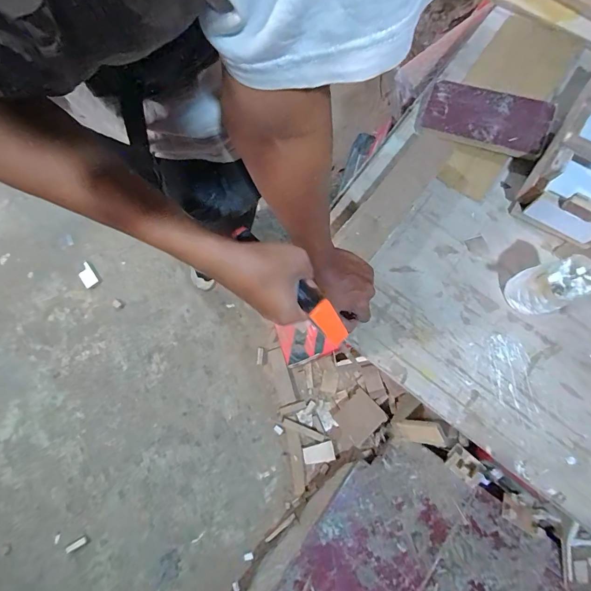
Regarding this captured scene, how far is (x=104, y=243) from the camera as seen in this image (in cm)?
132.0

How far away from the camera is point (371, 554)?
101.9 centimetres

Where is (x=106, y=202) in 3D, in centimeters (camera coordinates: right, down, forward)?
(-15.4, -7.6, 28.6)

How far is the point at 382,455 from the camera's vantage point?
42.67 inches

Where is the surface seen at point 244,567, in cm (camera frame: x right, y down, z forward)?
(-15.0, 78.4, 110.1)

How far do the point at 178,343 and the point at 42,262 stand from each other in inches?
24.67

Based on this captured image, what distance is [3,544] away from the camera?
3.573ft

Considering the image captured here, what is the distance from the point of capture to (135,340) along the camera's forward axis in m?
1.267

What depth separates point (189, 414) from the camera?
121.0 cm

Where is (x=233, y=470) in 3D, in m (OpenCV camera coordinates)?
(-0.196, 0.540, 1.162)

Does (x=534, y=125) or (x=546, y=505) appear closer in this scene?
(x=534, y=125)

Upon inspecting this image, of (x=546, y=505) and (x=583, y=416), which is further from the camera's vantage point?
(x=546, y=505)

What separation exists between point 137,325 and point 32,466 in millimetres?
539

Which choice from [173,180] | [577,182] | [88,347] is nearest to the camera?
[173,180]

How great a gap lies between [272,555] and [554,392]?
89.2 cm

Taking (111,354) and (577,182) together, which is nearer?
(577,182)

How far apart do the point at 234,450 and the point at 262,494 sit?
0.493 ft

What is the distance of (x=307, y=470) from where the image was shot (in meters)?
1.150

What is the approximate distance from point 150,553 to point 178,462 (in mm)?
255

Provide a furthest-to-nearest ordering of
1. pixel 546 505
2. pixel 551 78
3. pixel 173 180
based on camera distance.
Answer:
pixel 546 505 → pixel 551 78 → pixel 173 180

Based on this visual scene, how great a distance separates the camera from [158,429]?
3.940ft

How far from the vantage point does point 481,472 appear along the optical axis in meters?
1.041

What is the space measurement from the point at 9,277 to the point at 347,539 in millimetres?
1441
